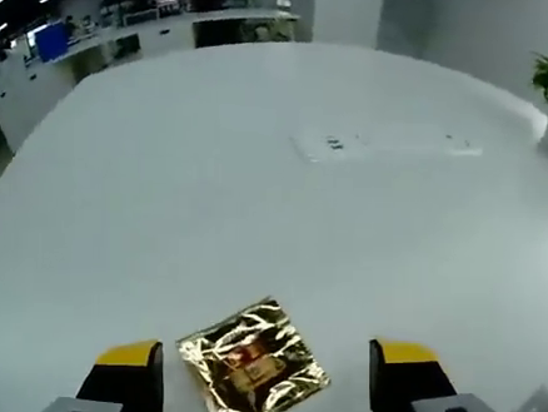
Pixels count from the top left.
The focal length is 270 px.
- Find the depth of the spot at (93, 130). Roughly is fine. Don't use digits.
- Thirty centimetres
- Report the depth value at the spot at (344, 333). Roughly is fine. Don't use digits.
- Fourteen centimetres
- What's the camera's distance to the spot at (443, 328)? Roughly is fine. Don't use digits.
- Fourteen centimetres
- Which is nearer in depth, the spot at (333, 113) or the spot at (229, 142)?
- The spot at (229, 142)
